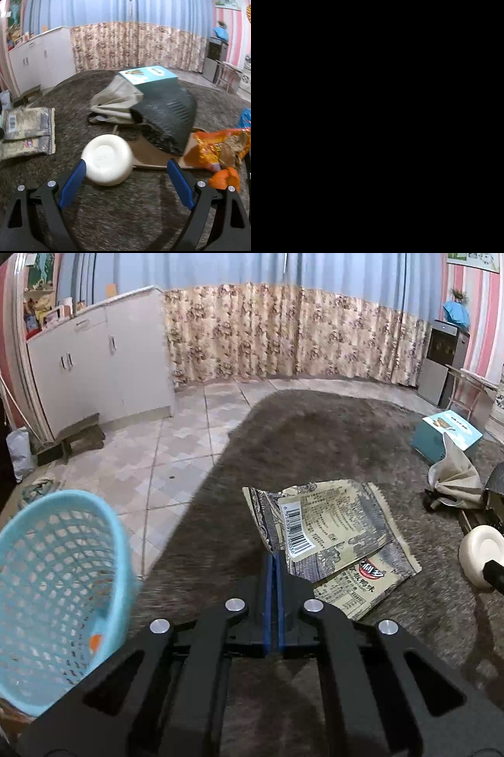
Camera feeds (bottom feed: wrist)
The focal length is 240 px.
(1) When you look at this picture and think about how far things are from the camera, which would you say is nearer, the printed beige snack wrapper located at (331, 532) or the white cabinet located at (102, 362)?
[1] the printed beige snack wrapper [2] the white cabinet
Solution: [1] the printed beige snack wrapper
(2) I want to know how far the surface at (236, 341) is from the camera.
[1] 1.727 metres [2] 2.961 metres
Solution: [1] 1.727 metres
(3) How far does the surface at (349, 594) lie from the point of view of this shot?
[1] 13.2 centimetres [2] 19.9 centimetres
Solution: [1] 13.2 centimetres
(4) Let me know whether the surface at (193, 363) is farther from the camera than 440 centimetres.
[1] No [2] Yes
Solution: [1] No
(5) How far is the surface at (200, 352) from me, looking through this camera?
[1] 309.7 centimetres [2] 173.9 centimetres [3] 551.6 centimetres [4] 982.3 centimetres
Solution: [2] 173.9 centimetres
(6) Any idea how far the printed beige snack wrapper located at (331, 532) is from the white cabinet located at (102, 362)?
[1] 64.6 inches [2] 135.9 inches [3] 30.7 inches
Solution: [1] 64.6 inches
